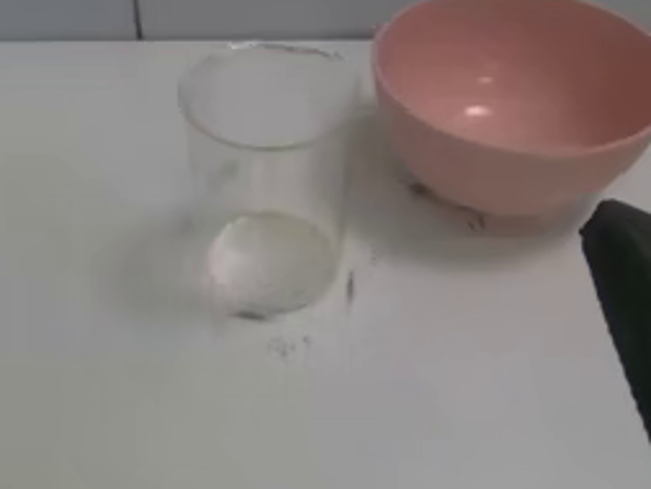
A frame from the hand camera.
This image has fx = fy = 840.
- Along the viewing direction, how far away is the point at column 361, row 104 (m)?
- 0.529 m or so.
- For this image, determine the depth of the point at column 598, row 52. [m]
- The camera is 0.482 m from the point at column 598, row 52.
- Measure how much further back the point at column 150, row 16 is relative to the point at column 220, row 487. [m]
- About 0.219 m.
- i need the depth for the point at column 415, row 196
[m]
- Depth: 0.473 m.
- Give me the range from the camera to the point at column 93, row 379. [m]
- Maybe 0.375 m.
- Looking at this photo, what's the depth of the point at column 238, row 400 (m)?
- I'd say 0.374 m.
- What's the straight distance from the point at column 220, row 487 over to the point at column 93, row 379 (m)?
- Close to 0.080 m.
